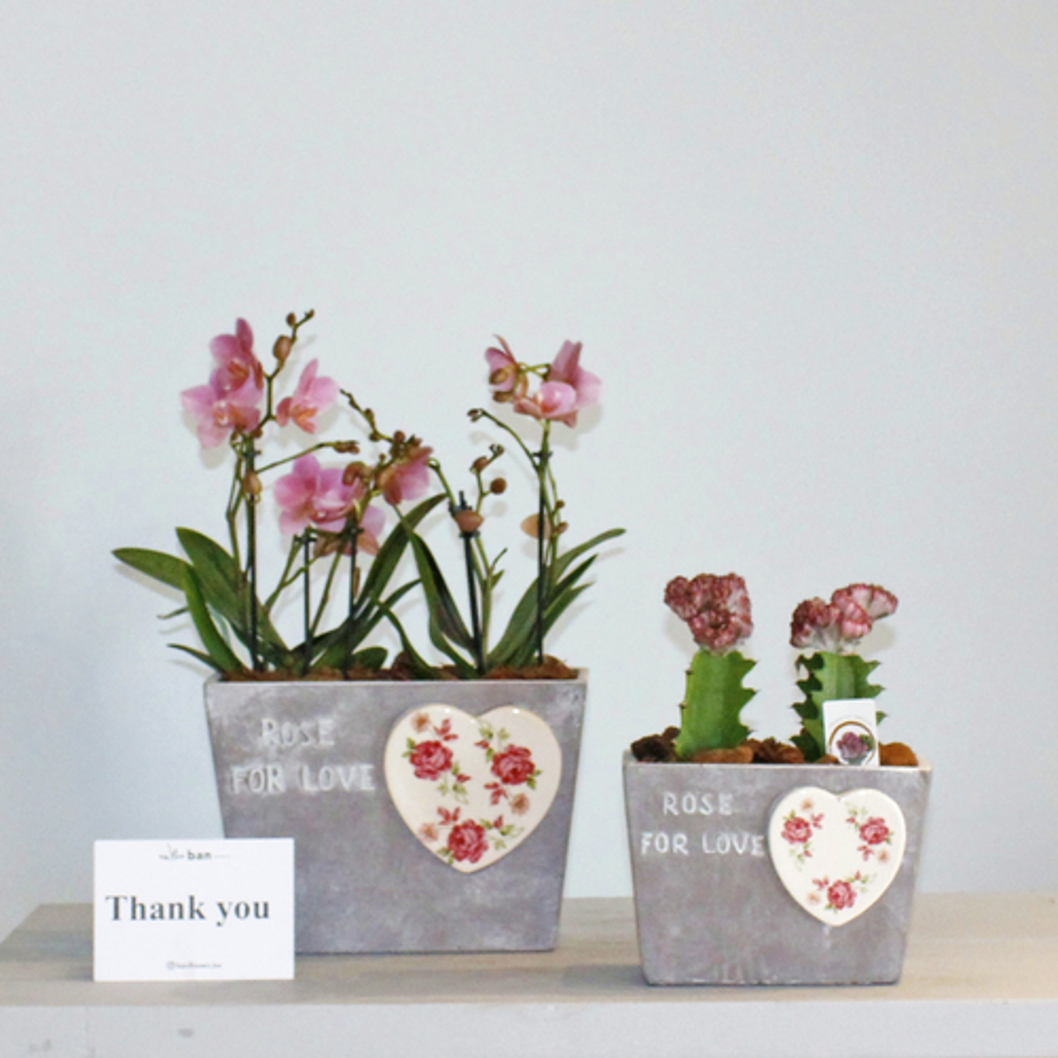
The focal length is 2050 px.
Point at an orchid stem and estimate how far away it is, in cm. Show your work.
Pixel: (252, 561)
Edge pixels: (248, 439), (254, 671)
Apparent span = sqrt((254 - 248)**2 + (671 - 439)**2) = 232 px
True span ~ 12.0 cm
Distance from the camera = focal length * true span / apparent span = 2050 * 12.0 / 232 = 106.0 cm
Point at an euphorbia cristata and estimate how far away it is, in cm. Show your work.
Pixel: (714, 661)
Edge pixels: (712, 574), (712, 750)
Apparent span = 750 - 574 = 176 px
True span ~ 8.6 cm
Distance from the camera = focal length * true span / apparent span = 2050 * 8.6 / 176 = 100.2 cm
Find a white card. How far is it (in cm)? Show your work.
Pixel: (195, 910)
Edge pixels: (96, 915), (293, 906)
Apparent span = sqrt((293 - 96)**2 + (915 - 906)**2) = 197 px
True span ~ 9.8 cm
Distance from the camera = focal length * true span / apparent span = 2050 * 9.8 / 197 = 102.0 cm
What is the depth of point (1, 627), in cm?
142.4
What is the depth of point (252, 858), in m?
1.02
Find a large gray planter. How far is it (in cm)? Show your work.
Pixel: (362, 828)
Edge pixels: (210, 726), (557, 904)
Apparent span = sqrt((557 - 210)**2 + (904 - 726)**2) = 390 px
True span ~ 19.8 cm
Distance from the camera = focal length * true span / apparent span = 2050 * 19.8 / 390 = 104.1 cm
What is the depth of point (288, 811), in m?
1.04
